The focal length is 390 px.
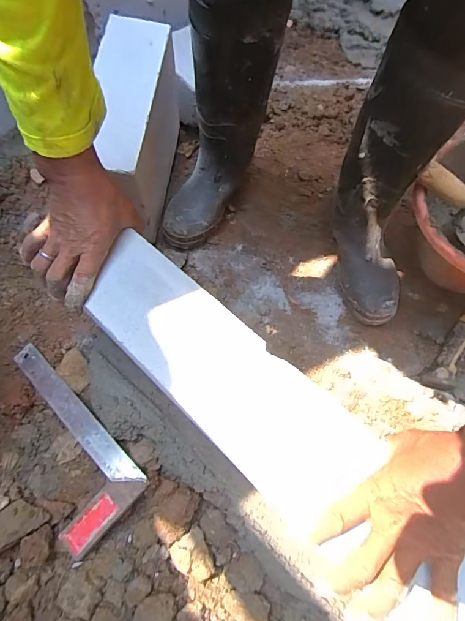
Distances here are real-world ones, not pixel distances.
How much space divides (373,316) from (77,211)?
1.463 ft

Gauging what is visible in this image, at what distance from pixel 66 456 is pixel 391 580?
0.455 meters

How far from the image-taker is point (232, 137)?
61.2 centimetres

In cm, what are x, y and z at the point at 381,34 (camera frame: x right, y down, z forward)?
(34.2, -63.4, 90.8)

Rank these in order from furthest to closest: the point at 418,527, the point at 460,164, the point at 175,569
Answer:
the point at 460,164 → the point at 175,569 → the point at 418,527

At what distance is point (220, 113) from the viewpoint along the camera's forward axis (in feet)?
1.850

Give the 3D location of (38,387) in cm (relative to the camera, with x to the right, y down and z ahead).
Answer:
(-29.6, 11.8, 60.2)

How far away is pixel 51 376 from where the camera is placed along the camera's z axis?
61.3 centimetres

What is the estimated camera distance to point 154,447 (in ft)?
1.856

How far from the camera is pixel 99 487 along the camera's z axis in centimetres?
55.7

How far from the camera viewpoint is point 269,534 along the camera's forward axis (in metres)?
0.490

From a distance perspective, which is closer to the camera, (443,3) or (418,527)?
(418,527)

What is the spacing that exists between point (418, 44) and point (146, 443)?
0.581m

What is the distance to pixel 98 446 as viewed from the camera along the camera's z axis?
1.825 ft

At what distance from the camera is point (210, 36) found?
464 mm

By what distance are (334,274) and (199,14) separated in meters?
0.418

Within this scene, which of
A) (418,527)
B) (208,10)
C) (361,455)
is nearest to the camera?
(418,527)

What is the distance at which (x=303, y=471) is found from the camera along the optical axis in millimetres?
547

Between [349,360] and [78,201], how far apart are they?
0.445m

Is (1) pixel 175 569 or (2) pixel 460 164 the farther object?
(2) pixel 460 164

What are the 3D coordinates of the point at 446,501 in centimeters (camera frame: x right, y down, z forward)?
(15.0, 13.4, 27.7)

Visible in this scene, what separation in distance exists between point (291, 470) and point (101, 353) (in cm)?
32.7

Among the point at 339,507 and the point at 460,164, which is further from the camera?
the point at 460,164
